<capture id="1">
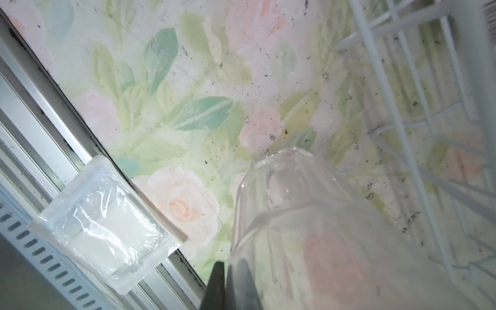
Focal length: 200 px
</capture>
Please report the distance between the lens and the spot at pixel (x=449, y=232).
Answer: Approximately 21.7 centimeters.
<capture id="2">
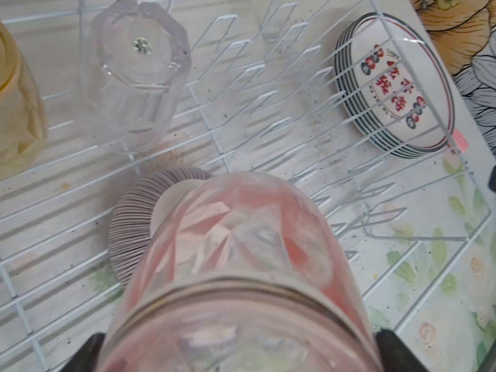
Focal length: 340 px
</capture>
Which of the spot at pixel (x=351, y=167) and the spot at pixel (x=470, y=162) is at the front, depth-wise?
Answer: Pretty sure it's the spot at pixel (x=351, y=167).
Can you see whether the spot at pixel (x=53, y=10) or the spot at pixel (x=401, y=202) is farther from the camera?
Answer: It would be the spot at pixel (x=401, y=202).
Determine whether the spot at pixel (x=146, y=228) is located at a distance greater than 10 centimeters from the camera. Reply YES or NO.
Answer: YES
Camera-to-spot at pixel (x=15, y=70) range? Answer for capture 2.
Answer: Maybe 18.2 centimeters.
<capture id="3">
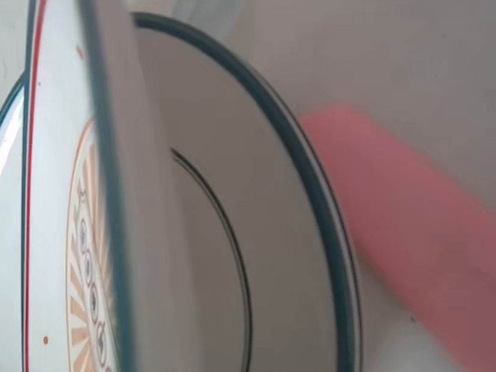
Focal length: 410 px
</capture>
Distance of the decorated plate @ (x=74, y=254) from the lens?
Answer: About 13.7 centimeters.
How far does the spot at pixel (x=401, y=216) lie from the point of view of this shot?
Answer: 11.5 centimeters, roughly.
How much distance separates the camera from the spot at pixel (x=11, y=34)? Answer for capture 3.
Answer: The spot at pixel (x=11, y=34) sits about 22.7 centimeters away.
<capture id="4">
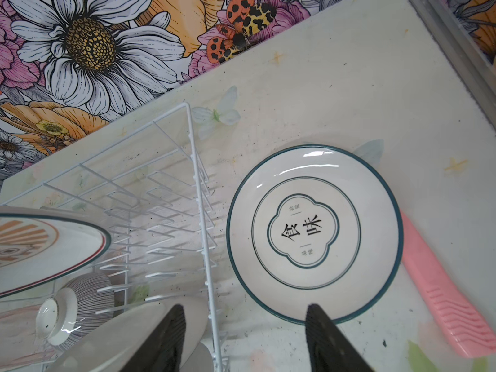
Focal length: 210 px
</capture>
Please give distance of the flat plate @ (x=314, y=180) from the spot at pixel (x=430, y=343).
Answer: That's roughly 19.1 centimeters.
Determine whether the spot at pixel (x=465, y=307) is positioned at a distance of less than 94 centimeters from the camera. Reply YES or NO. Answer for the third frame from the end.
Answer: YES
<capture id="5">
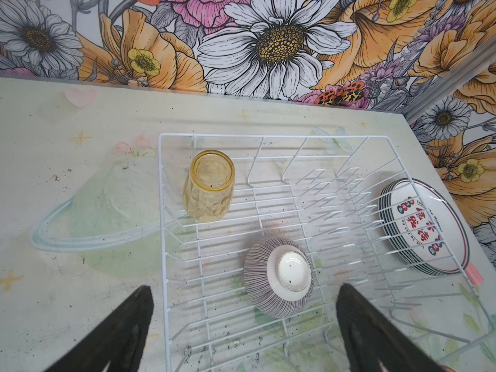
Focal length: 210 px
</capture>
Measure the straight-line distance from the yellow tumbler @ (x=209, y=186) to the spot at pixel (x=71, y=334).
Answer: Best guess: 24.2 centimeters.
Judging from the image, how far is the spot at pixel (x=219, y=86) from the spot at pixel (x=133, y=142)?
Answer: Approximately 24.3 centimeters.
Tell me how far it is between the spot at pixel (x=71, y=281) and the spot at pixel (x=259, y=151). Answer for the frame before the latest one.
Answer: Looks like 35.2 centimeters.
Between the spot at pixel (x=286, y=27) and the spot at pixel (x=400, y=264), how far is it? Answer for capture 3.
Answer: 7.8 centimeters or so.
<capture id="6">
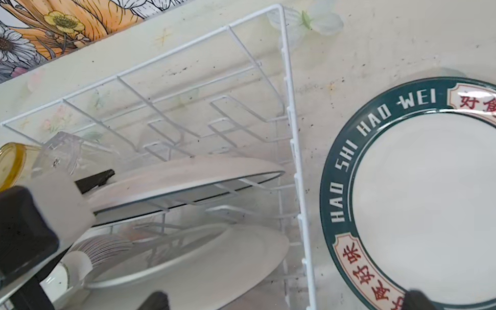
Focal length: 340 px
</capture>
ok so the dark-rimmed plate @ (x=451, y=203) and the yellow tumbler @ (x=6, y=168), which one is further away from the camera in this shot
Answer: Farther: the yellow tumbler
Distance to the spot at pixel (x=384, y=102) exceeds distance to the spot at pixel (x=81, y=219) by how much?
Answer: Depth difference is 14.3 centimeters.
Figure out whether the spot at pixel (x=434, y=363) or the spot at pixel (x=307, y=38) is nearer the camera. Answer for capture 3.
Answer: Should be the spot at pixel (x=434, y=363).
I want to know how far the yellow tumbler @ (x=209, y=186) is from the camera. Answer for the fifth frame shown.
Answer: It's 27.5 centimeters away.
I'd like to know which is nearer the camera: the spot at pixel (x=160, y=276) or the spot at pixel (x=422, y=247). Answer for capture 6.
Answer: The spot at pixel (x=160, y=276) is closer to the camera.
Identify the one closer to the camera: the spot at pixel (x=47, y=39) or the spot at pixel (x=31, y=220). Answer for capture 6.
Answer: Should be the spot at pixel (x=31, y=220).
